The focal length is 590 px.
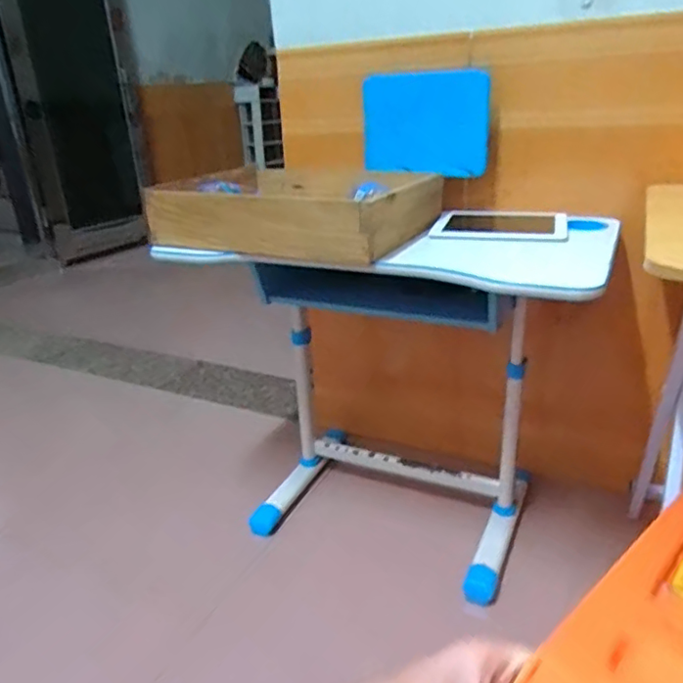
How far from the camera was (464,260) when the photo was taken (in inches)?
41.73

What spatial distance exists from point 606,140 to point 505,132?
19.0 centimetres

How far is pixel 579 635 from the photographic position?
0.33m

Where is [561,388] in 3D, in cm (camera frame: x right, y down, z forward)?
(62.5, 13.5, 167.5)

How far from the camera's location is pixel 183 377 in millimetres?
2191

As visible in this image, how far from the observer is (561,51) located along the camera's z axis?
1060 millimetres

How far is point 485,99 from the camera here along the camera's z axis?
1128mm

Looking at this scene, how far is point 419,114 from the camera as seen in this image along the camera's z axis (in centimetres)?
117.3

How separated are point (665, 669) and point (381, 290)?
0.89 metres

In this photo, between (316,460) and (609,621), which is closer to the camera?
(609,621)

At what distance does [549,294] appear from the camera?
84.3 cm

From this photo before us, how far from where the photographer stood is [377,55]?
118.4cm

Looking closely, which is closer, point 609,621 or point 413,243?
point 609,621

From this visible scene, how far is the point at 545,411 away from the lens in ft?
5.61

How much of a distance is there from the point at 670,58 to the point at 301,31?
79.8cm

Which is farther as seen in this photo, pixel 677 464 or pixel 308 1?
pixel 308 1

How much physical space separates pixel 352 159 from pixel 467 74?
29.4cm

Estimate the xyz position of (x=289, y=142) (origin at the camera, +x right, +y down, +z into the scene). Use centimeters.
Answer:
(-12.0, -45.8, 135.3)

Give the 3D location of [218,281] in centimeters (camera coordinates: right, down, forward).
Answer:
(-42.2, -20.7, 202.2)

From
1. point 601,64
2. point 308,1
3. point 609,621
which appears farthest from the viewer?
point 308,1

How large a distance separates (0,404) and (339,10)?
1463 mm

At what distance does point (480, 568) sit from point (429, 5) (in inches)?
51.66

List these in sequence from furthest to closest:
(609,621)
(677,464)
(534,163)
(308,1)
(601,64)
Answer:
(308,1), (534,163), (601,64), (677,464), (609,621)
